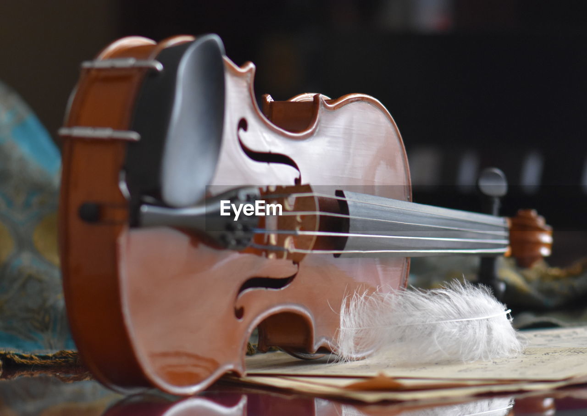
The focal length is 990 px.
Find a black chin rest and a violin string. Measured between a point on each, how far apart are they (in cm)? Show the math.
Black chin rest: pixel (178, 124), depth ≈ 56.0 cm
Violin string: pixel (373, 235), depth ≈ 69.5 cm
Difference in the image plane ≈ 13.7 cm
Depth difference = 69.5 - 56.0 = 13.5 cm
Straight-line distance = sqrt(difference in the image plane^2 + depth difference^2) = sqrt(13.7^2 + 13.5^2) = 19.2 cm
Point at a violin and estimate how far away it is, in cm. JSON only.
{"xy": [193, 235], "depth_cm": 57.3}
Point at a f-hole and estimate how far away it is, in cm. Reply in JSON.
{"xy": [266, 155], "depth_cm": 64.4}
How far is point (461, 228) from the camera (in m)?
0.785
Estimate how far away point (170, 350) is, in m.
0.563
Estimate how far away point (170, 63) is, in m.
0.558
